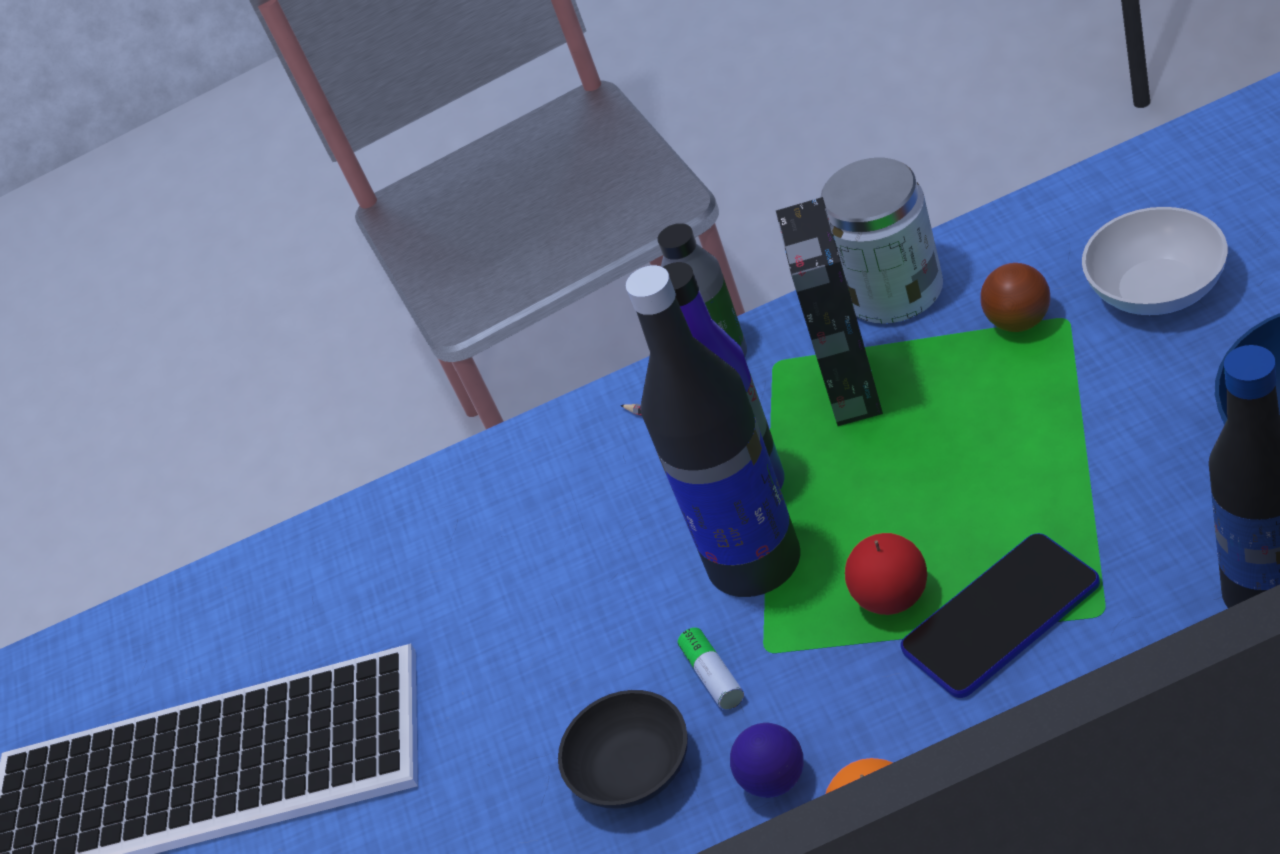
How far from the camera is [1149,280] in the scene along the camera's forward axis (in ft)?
5.006

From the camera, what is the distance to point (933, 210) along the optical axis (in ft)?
10.091

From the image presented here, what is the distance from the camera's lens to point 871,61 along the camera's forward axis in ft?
11.163

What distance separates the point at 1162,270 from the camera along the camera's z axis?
5.017 feet

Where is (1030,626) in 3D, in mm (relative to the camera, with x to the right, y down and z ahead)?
(279, 143, 1321)

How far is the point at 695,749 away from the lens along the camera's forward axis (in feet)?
4.403

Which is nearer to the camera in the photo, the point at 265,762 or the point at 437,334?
the point at 265,762

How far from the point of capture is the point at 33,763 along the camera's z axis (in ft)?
4.904

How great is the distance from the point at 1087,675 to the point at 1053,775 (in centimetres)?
4.1

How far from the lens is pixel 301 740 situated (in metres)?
1.431

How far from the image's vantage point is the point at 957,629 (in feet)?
4.388

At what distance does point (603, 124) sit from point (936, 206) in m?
0.666

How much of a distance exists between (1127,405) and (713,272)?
13.81 inches

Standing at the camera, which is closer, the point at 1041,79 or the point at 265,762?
the point at 265,762

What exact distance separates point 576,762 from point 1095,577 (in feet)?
1.309

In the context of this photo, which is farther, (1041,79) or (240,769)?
(1041,79)

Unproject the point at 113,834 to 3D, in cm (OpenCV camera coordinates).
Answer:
(-40.4, 31.3, 142.0)
